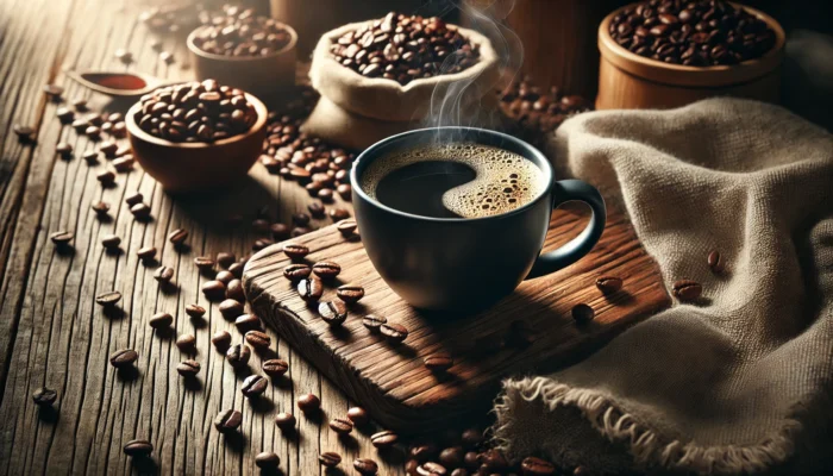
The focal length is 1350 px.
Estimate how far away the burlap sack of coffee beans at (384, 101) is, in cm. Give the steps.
Opposite edges: (308, 75), (498, 75)
Physical size: about 11.5 cm
Apparent size = 498 - 308 = 190 px
Distance from the camera = focal length * physical size / apparent size = 1350 * 11.5 / 190 = 81.7 cm
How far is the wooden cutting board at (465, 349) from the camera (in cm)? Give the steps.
Opposite edges: (250, 306), (669, 298)
Physical size: about 20.4 cm
Apparent size = sqrt((669 - 250)^2 + (306 - 298)^2) = 419 px
Distance from the camera = focal length * physical size / apparent size = 1350 * 20.4 / 419 = 65.7 cm
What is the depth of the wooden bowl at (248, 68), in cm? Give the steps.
Opposite edges: (189, 54), (297, 54)
Physical size: about 7.2 cm
Apparent size = 297 - 189 = 108 px
Distance from the camera = focal length * physical size / apparent size = 1350 * 7.2 / 108 = 90.0 cm
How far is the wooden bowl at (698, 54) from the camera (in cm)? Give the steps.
Opposite edges: (599, 54), (783, 54)
Physical size: about 11.1 cm
Apparent size = 783 - 599 = 184 px
Distance from the camera = focal length * physical size / apparent size = 1350 * 11.1 / 184 = 81.4 cm
